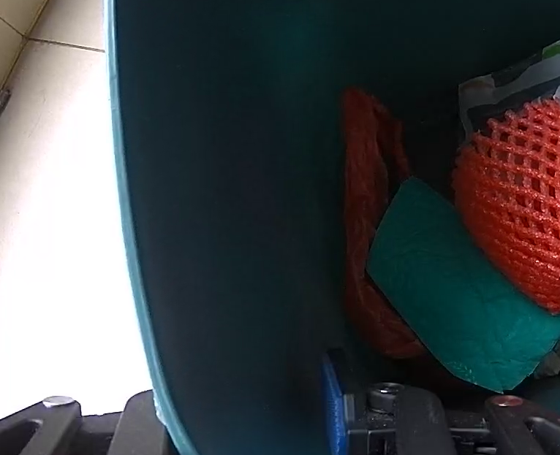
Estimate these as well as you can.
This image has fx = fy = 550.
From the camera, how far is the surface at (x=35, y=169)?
44.6 cm.
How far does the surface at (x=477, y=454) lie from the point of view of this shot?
8.7 cm.
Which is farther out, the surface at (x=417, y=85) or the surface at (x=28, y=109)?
The surface at (x=28, y=109).
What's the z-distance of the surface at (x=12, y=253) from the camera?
43.3 cm.
